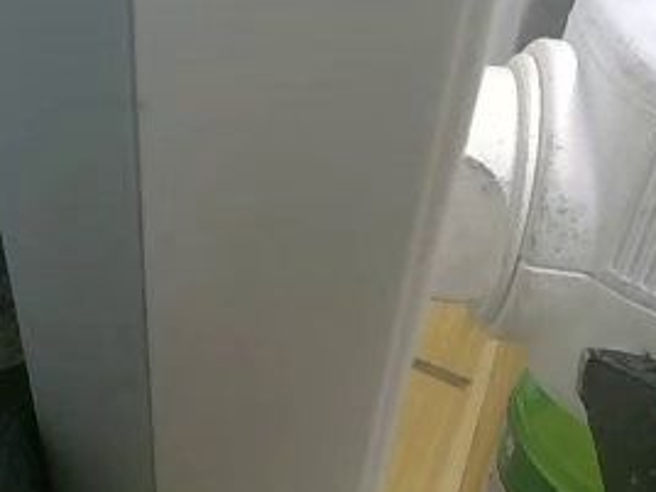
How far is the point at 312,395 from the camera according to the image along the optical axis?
0.072 meters

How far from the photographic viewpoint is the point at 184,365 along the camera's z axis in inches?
2.75

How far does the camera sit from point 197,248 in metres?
0.064

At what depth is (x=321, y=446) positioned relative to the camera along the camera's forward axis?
0.247 ft

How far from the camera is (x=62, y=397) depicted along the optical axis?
0.071 meters

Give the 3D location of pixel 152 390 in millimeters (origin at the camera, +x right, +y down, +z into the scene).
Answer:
(-13, 11, 71)

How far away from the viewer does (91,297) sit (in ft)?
0.216

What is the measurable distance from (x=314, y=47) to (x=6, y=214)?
0.023 m

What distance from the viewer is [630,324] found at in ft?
0.325

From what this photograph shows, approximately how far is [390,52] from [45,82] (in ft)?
0.067

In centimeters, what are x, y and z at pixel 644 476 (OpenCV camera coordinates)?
(2.7, 1.9, 8.3)

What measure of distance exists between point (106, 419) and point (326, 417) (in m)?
0.017

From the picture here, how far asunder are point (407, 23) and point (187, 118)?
14 mm

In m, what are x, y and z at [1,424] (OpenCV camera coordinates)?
(-0.025, 0.014, 0.071)

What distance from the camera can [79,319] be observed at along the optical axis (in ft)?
0.220

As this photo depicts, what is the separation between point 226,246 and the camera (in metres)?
0.064

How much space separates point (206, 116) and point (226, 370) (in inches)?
0.81
